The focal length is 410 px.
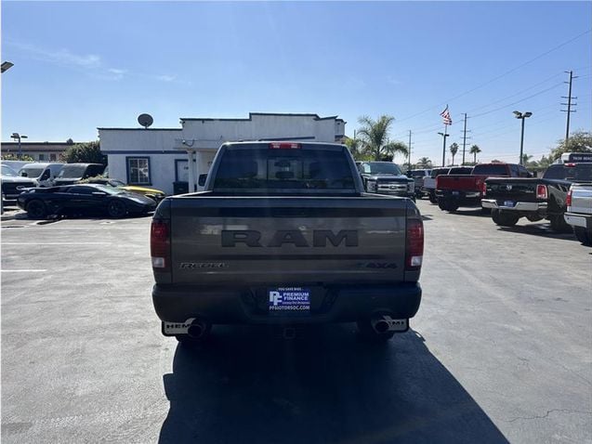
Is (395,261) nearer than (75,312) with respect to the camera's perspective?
Yes

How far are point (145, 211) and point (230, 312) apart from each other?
15.2 meters

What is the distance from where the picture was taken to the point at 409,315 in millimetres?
3403

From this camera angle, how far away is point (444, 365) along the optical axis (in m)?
3.81

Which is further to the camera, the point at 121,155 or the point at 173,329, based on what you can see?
the point at 121,155

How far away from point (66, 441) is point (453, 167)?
882 inches

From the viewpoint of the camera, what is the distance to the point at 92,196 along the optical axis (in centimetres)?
1642

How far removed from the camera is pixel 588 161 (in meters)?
14.3

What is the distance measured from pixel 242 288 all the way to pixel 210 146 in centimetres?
2192

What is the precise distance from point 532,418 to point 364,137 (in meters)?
34.3

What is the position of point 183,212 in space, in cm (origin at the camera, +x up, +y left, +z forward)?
(7, 85, 311)

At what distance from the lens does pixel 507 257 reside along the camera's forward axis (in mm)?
8753

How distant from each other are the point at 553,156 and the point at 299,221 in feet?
166

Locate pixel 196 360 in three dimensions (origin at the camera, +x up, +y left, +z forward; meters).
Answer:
(-1.31, 0.94, 3.88)

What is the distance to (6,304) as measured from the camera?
5590 mm

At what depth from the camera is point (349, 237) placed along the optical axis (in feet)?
10.7

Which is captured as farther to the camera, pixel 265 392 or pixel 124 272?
pixel 124 272

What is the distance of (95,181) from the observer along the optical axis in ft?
69.5

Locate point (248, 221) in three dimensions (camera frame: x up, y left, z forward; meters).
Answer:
(0.00, 0.36, 3.16)

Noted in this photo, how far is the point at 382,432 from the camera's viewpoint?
2812 mm

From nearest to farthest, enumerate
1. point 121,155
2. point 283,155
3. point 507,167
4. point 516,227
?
point 283,155
point 516,227
point 507,167
point 121,155

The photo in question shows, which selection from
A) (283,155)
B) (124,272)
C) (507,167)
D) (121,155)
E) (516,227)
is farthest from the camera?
(121,155)

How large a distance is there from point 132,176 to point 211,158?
5788 mm
